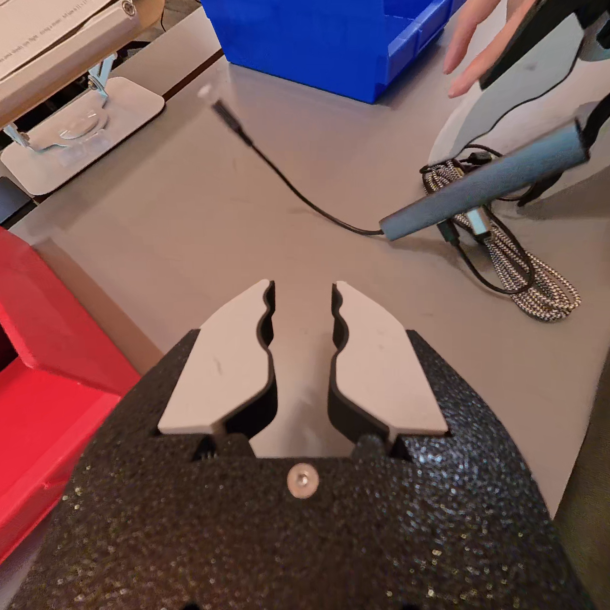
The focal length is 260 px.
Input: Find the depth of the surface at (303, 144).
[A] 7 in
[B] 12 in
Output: B
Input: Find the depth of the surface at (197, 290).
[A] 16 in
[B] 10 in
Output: B
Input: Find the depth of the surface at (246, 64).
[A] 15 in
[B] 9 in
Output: A
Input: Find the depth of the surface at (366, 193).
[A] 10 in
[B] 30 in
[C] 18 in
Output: A
